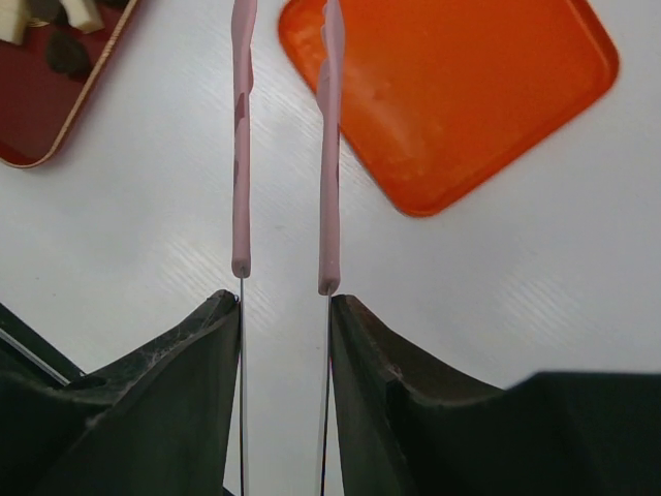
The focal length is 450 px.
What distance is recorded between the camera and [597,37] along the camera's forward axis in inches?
12.92

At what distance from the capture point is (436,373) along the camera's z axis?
3.18 inches

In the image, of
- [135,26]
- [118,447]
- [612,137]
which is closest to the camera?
[118,447]

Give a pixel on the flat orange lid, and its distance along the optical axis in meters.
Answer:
[457, 93], 0.329 meters

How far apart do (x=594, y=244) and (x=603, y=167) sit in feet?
0.18

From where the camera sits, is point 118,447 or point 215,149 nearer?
point 118,447

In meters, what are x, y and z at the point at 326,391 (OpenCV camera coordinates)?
(-0.004, 0.113, 0.352)

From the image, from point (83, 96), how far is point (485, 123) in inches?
11.52

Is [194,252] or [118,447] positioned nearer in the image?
[118,447]

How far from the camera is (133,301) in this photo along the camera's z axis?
13.34 inches

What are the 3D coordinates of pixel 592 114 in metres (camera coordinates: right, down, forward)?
(0.188, -0.097, 0.337)

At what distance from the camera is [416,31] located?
0.32 metres

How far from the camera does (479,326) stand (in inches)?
13.82

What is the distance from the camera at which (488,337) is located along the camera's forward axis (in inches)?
13.87

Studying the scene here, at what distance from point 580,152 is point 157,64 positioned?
1.046 feet

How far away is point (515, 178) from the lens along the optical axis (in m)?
0.34

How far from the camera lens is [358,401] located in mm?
91

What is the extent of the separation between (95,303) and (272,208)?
160 millimetres
